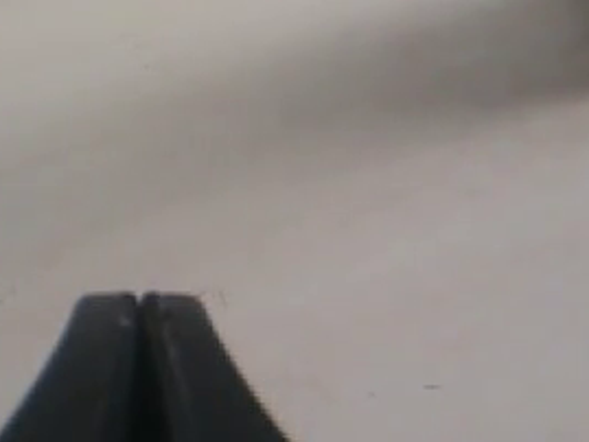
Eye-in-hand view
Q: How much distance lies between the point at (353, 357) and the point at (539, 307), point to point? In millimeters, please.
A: Approximately 57 millimeters.
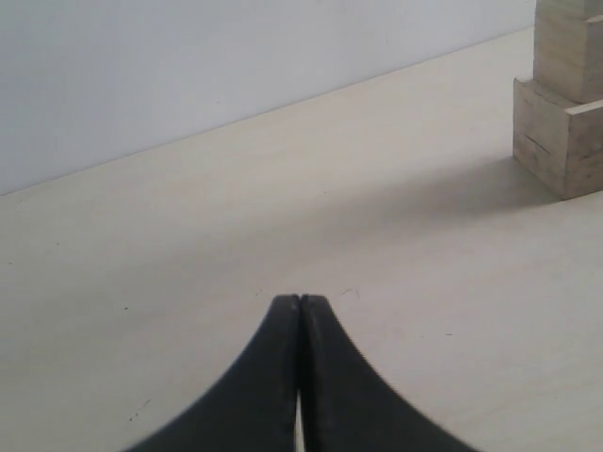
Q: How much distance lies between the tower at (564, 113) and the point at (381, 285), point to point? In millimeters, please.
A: Approximately 186 millimeters.
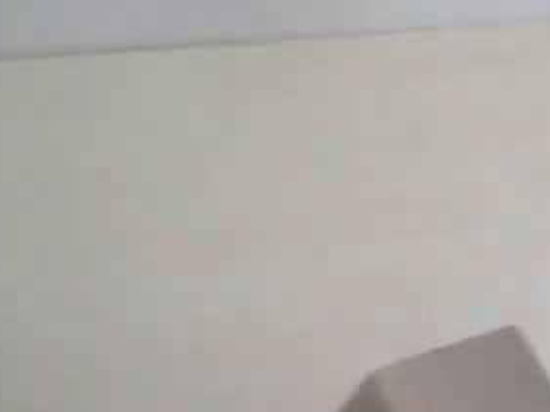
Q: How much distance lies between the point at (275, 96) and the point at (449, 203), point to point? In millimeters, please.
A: Approximately 117 millimeters.
